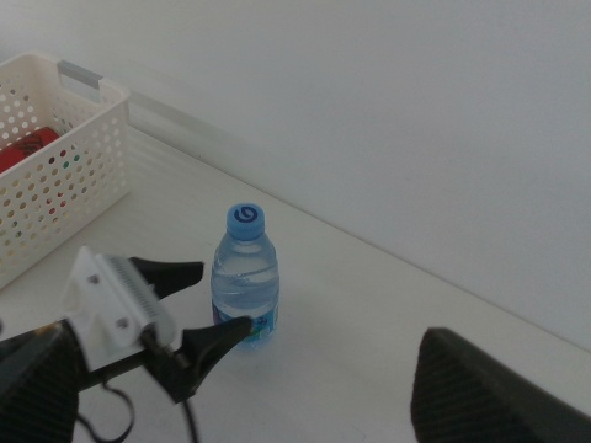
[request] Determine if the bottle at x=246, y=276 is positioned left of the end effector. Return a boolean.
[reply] False
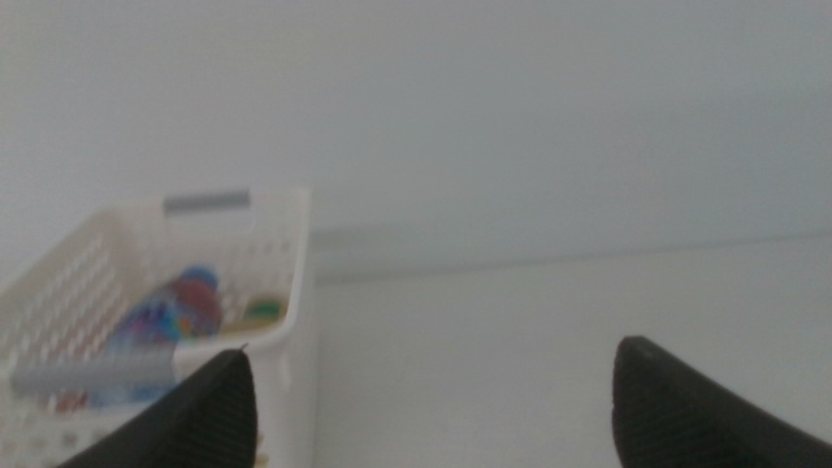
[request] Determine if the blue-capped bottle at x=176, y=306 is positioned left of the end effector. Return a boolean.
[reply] True
